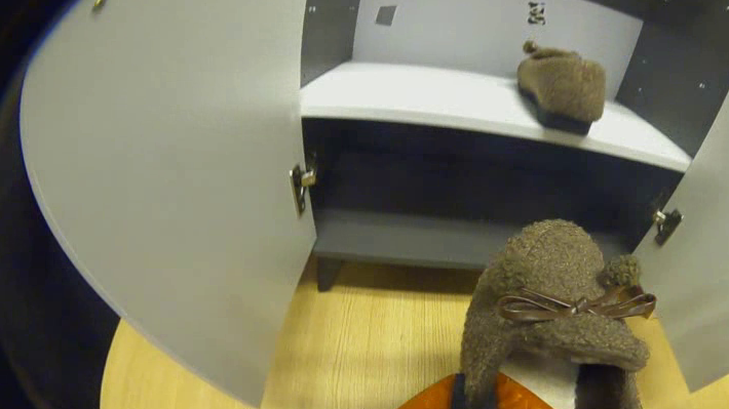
viewer distance to the spot at pixel (512, 399) (centimetres) ... 9
the spot at pixel (376, 105) camera range (centimetres) ... 38
the spot at pixel (424, 107) vs the spot at pixel (409, 343) nearer camera ... spot at pixel (424, 107)
the spot at pixel (284, 149) range from camera (centimetres) ... 38
d(the spot at pixel (424, 107), the spot at pixel (462, 260)) (centimetres) ... 28
